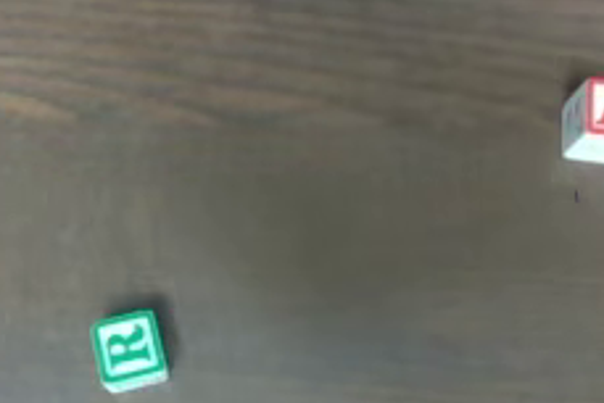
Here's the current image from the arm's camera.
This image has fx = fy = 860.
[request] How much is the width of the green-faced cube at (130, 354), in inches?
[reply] About 1.2 inches.
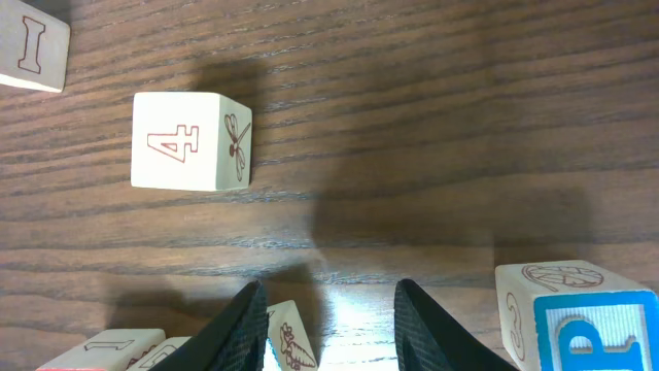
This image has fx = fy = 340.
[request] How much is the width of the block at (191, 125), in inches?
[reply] About 1.5 inches.
